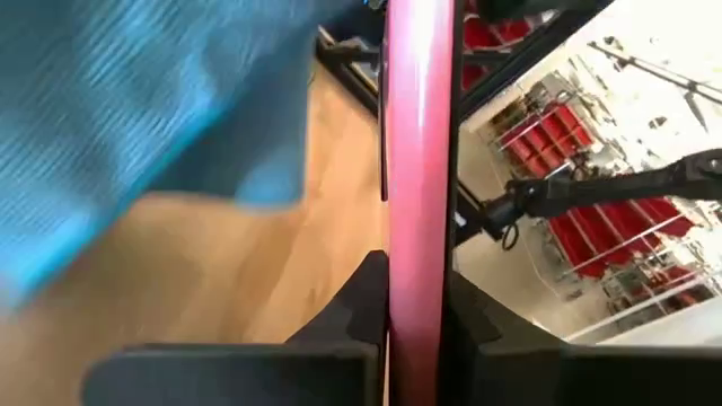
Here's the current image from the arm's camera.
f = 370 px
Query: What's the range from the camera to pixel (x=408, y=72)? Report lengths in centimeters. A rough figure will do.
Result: 6
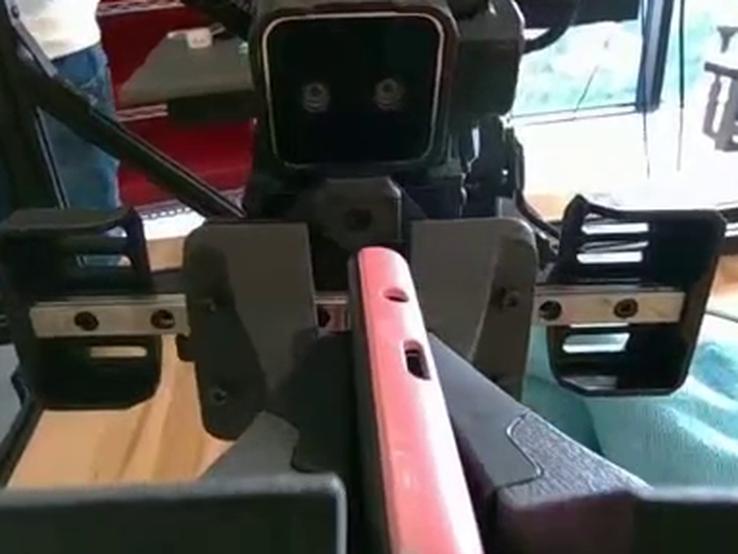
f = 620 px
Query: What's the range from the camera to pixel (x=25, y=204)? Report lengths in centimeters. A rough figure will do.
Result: 47
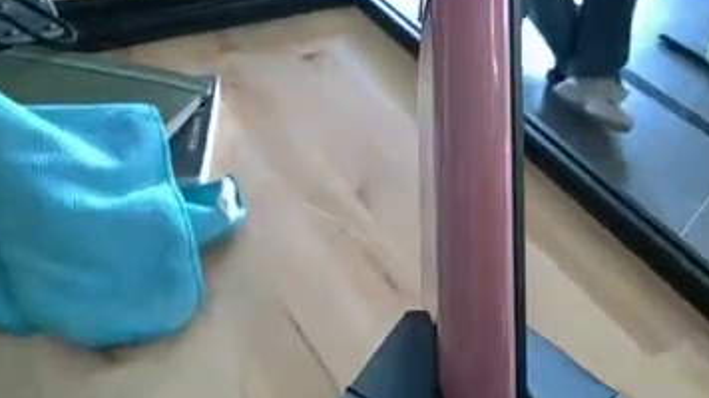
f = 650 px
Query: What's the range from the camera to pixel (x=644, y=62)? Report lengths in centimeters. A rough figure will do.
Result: 228
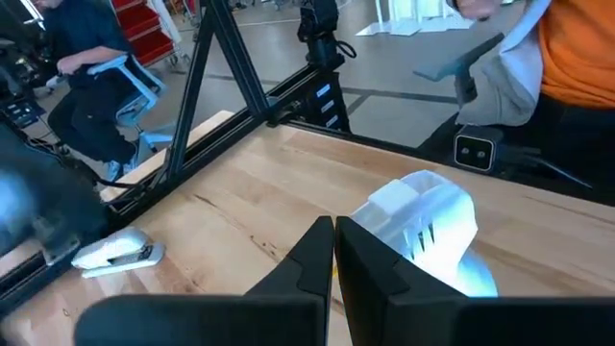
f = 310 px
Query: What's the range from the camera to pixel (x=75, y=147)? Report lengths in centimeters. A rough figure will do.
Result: 211
